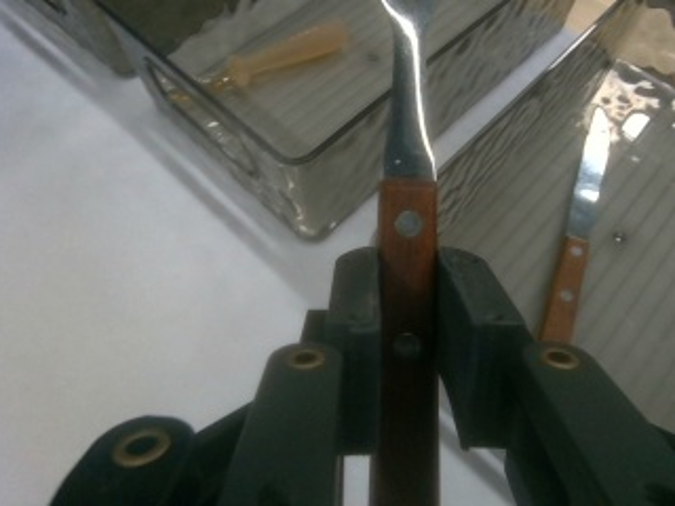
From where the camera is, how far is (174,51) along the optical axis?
28.6 cm

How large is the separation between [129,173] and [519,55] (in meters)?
0.258

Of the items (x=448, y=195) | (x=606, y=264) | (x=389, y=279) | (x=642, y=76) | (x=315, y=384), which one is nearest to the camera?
(x=315, y=384)

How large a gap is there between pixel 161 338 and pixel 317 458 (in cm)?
20.6

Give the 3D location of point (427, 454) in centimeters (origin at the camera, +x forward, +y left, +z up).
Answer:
(8.3, -1.6, -3.7)

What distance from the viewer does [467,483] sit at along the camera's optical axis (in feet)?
0.657

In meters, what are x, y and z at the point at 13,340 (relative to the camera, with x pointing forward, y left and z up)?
(0.238, 0.161, -0.044)

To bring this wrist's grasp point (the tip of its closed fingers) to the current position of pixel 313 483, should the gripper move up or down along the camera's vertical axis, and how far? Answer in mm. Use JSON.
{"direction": "down", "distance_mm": 17}

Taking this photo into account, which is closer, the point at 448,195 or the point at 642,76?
the point at 448,195

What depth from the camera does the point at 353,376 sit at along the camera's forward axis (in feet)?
0.231

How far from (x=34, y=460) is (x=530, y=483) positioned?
0.230 meters

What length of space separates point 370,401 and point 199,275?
196mm

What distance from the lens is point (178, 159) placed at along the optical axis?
28.3 cm

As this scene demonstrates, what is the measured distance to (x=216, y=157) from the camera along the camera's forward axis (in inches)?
10.58

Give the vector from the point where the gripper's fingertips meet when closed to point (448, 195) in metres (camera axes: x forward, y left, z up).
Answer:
(0.095, -0.035, 0.033)

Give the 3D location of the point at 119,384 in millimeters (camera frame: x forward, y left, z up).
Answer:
(226, 104, -63)

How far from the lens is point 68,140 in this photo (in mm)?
292

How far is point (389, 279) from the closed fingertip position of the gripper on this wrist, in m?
0.025

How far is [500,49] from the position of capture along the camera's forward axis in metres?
0.263

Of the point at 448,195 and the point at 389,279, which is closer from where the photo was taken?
the point at 389,279

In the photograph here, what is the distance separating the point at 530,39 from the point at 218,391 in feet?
0.919

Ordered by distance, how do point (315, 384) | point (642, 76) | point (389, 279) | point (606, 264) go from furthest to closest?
1. point (642, 76)
2. point (606, 264)
3. point (389, 279)
4. point (315, 384)

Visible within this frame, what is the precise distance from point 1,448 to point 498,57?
32.6 cm

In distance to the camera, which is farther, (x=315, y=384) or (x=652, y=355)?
(x=652, y=355)

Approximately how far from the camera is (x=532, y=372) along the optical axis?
0.205 feet

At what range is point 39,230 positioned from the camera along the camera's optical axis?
265 millimetres

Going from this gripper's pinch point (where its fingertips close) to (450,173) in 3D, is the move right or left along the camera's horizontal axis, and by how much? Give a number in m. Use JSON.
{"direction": "right", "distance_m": 0.031}
